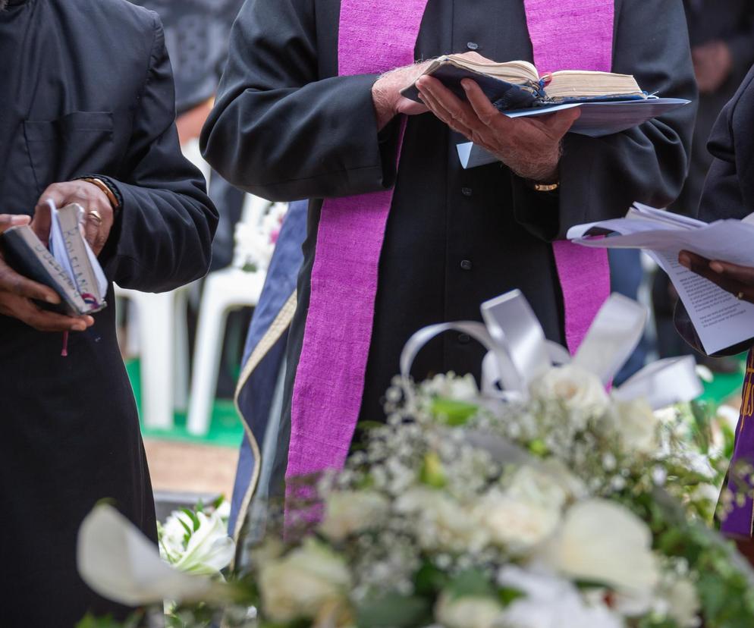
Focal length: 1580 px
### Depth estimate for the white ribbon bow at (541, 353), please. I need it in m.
1.355m

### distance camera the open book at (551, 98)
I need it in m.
1.767m

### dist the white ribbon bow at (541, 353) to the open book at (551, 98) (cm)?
49.9cm

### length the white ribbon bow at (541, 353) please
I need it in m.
0.240m

